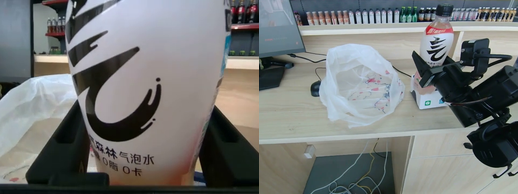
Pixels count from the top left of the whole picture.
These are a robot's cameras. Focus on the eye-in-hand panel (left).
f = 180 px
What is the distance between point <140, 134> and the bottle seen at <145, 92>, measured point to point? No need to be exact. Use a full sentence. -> A straight line from point <140, 134> to the bottle seen at <145, 92> would be 2 cm long.
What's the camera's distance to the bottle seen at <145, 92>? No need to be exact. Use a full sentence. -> The bottle seen at <145, 92> lies at roughly 6 cm from the camera.
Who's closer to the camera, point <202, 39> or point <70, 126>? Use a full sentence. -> Comparing point <202, 39> with point <70, 126>, the nearer to the camera is point <202, 39>.
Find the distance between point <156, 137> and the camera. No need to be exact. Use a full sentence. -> From where the picture was taken, point <156, 137> is about 7 cm away.
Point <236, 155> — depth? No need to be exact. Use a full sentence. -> The estimated depth of point <236, 155> from the camera is 7 cm.
